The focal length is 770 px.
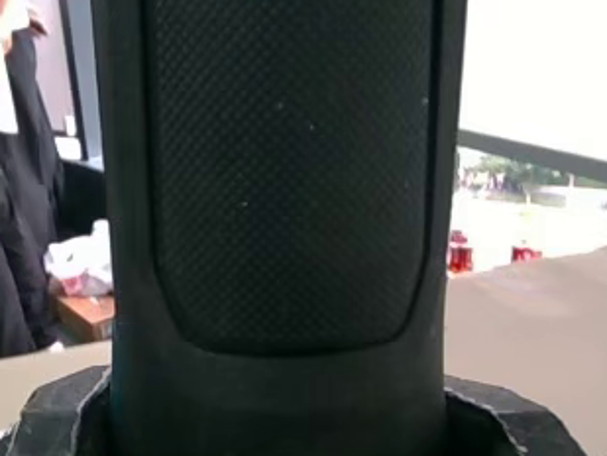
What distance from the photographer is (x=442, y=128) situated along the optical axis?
69 mm

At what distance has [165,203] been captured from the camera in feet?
0.209

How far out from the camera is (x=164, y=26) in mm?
62

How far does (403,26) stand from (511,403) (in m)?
0.039

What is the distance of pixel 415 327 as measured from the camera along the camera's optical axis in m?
0.071

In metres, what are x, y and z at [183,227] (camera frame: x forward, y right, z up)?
(0.064, -0.010, 0.000)

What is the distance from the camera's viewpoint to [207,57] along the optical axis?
62 millimetres

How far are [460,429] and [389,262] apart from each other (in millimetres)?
24

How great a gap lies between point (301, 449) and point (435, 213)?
2.4cm

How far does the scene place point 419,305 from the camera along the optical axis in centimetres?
7.0

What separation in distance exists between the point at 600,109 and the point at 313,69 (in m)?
1.035

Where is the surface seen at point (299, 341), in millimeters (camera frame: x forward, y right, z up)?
(66, 0, -10)

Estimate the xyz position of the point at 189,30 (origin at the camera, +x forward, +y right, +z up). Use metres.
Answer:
(0.061, -0.009, 0.015)

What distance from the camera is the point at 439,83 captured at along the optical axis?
0.222ft

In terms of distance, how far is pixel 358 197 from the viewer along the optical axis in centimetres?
6.5

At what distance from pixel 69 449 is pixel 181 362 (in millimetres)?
14

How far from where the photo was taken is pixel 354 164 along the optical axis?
64mm
